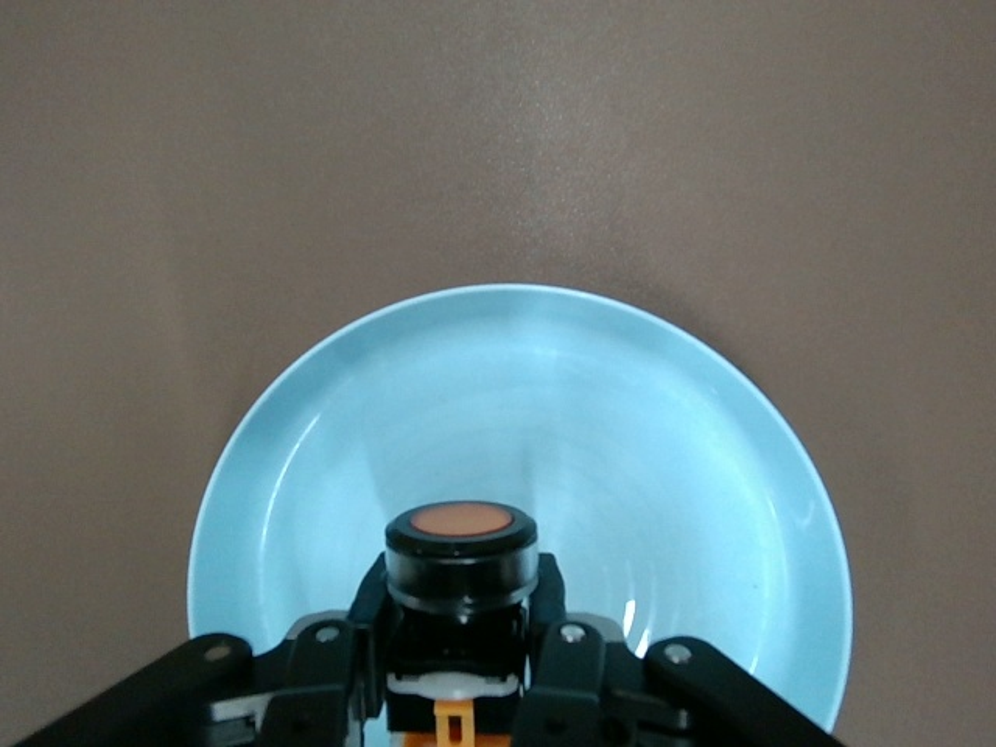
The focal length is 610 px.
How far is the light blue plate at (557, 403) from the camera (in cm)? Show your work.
True size: about 17.0 cm
Edges: (228, 445), (837, 527)
Size in the image = sqrt((837 - 228)^2 + (527 - 445)^2) = 614 px
Distance from the camera = focal length * true size / size in the image = 610 * 17.0 / 614 = 16.9 cm
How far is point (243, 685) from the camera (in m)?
0.11
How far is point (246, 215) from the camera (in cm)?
18.5
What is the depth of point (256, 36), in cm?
18.0
